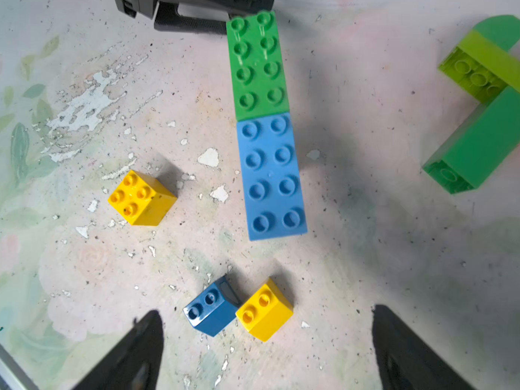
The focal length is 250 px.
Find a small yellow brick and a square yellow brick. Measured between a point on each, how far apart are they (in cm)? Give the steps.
Small yellow brick: pixel (263, 311), depth ≈ 19.1 cm
Square yellow brick: pixel (141, 197), depth ≈ 20.8 cm
Gap in the image plane ≈ 12.8 cm
Depth gap = 20.8 − 19.1 = 1.7 cm
Straight-line distance = √(gap in the image plane² + depth gap²) = √(12.8² + 1.7²) = 12.9 cm
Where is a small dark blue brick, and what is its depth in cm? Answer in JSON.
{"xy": [209, 311], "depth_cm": 19.5}
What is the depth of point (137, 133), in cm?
26.6
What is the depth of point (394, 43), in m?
0.252
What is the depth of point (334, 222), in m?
0.225
